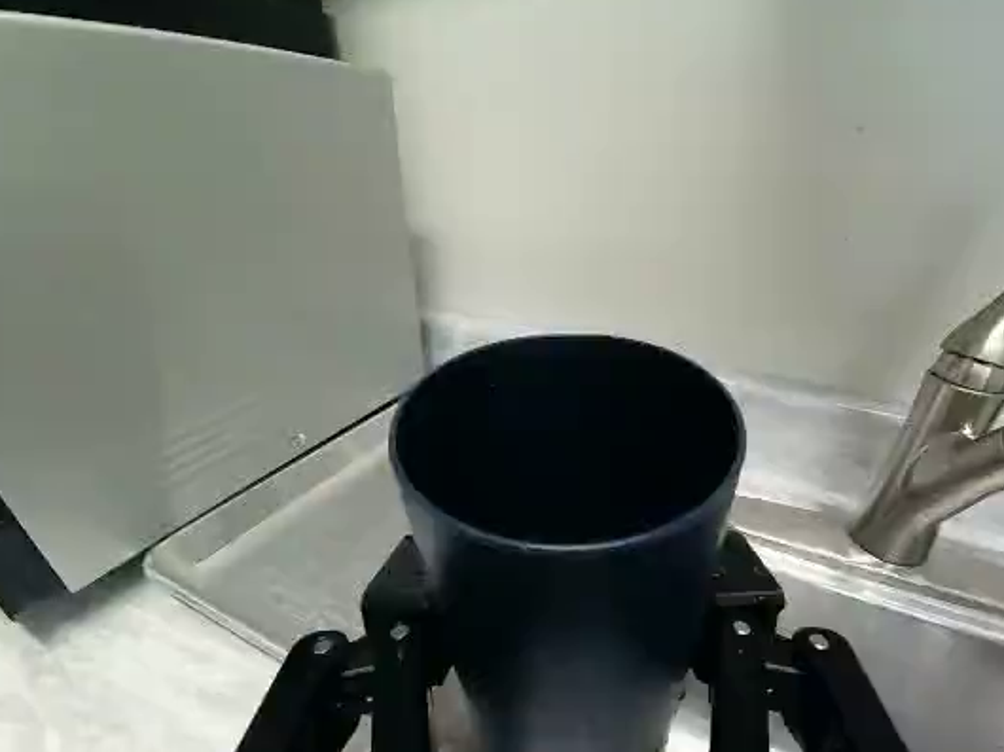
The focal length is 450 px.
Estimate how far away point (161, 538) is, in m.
0.313
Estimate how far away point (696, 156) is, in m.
0.383
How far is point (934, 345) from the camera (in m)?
0.378
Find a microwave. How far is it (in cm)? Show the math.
Position in the image: (180, 283)
Endpoints: (184, 36), (184, 521)
Apparent size = 521 - 36 = 485 px
Physical size ~ 30.5 cm
Depth = focal length * physical size / apparent size = 450 * 30.5 / 485 = 28.3 cm
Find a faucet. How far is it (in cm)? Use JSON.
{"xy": [932, 466], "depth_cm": 29.6}
